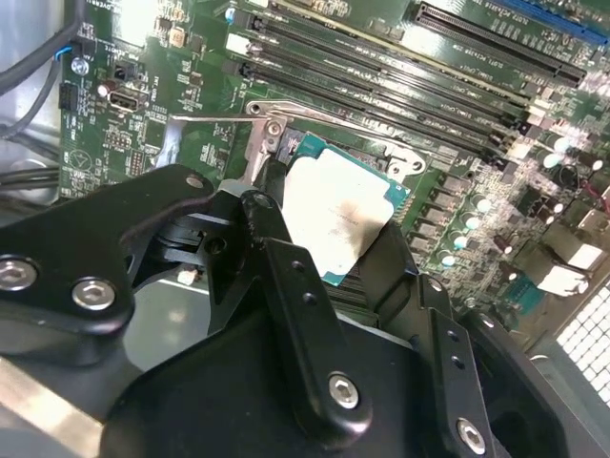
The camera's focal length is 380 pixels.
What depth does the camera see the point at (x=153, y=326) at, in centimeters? I'd say 21.2 centimeters.
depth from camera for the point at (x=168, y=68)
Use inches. 7.4 inches, roughly.
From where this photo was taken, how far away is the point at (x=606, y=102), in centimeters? 19.7 centimeters from the camera.
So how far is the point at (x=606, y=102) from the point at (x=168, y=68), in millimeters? roughly 228 millimeters
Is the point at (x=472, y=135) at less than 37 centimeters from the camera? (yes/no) yes
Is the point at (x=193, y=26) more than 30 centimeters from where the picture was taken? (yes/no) no
